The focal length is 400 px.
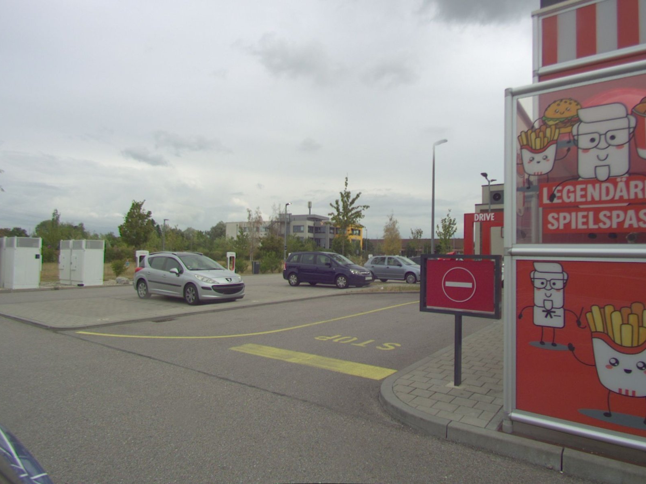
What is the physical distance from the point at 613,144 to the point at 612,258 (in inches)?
29.4

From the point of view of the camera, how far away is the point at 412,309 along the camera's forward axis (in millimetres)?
10935

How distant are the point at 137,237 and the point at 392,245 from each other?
159 feet

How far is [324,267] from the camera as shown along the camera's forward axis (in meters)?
18.0

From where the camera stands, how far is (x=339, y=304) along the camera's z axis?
12080 millimetres

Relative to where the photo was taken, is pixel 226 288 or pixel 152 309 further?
pixel 226 288

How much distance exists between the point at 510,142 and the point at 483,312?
26.2ft

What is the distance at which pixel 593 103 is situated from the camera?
278 centimetres

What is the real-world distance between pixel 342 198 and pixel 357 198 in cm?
117

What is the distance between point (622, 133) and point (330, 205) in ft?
62.0

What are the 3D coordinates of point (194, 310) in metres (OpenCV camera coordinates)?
(-3.31, 1.71, 10.36)

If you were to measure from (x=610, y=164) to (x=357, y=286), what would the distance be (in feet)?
48.6

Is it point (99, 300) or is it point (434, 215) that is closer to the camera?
point (99, 300)

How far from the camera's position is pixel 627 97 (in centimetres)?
265

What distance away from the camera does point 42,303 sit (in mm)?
12207

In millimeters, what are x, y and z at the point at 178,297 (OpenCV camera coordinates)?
(-4295, 1606, 11991)

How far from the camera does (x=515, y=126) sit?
296 cm

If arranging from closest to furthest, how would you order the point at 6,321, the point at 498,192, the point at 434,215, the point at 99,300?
the point at 6,321, the point at 99,300, the point at 434,215, the point at 498,192

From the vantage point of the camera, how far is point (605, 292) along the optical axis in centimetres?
266

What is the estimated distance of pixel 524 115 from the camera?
302 cm

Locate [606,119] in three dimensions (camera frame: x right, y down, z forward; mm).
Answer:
(1932, -810, 2732)

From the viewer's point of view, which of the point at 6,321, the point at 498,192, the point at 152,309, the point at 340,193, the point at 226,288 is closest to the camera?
the point at 6,321

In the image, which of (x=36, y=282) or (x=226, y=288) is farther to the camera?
(x=36, y=282)
